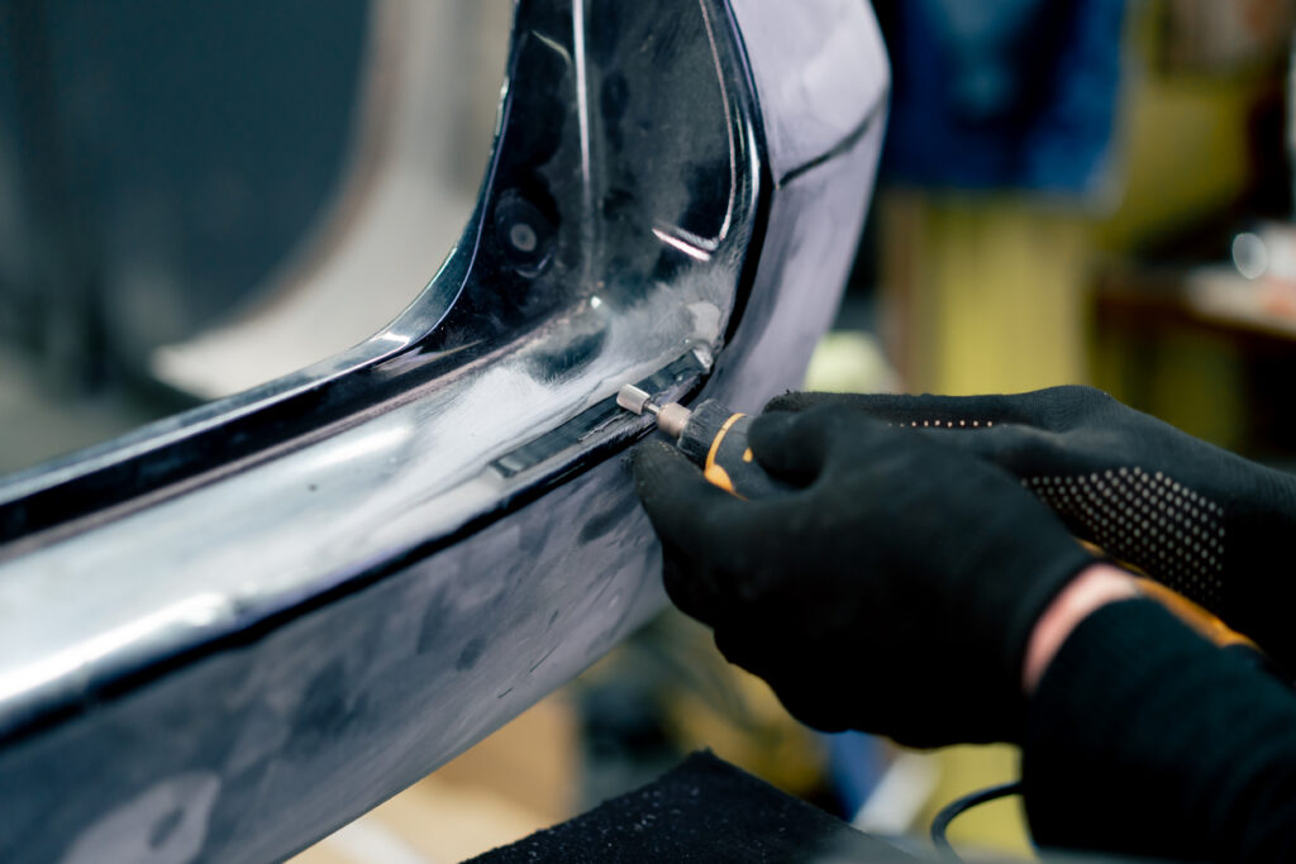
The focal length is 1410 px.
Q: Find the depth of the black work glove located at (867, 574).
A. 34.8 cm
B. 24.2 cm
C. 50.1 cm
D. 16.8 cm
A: C.
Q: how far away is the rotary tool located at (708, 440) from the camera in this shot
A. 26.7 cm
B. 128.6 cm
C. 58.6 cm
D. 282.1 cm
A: C.
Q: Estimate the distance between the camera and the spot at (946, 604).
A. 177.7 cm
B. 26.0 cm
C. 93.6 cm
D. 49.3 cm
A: D.
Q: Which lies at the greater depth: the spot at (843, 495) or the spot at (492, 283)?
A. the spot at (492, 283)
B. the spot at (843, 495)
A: A.
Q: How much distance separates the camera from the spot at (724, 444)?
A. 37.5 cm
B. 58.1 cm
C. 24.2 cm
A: B.
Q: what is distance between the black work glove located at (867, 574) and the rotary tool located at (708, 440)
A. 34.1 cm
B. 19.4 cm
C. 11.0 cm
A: C.
